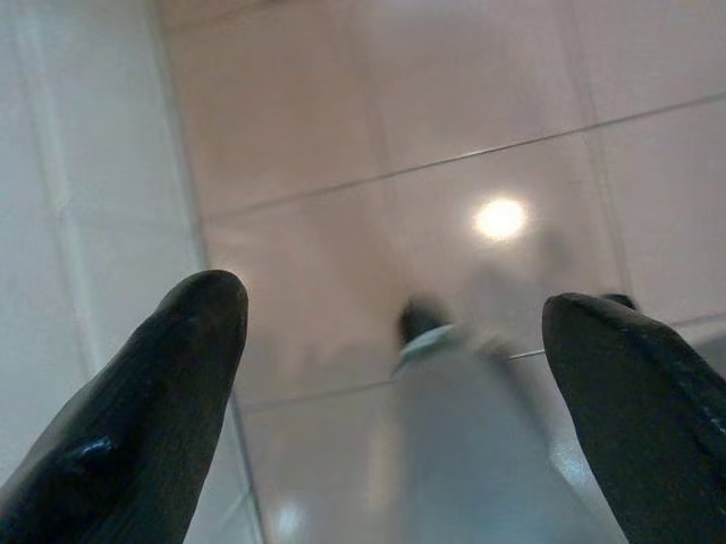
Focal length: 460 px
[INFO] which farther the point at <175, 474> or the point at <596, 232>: The point at <596, 232>
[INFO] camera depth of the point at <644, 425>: 6.9 centimetres
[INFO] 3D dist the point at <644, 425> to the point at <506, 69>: 64.0 centimetres
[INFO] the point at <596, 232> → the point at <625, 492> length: 59.6 centimetres
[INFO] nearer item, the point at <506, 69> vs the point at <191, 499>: The point at <191, 499>
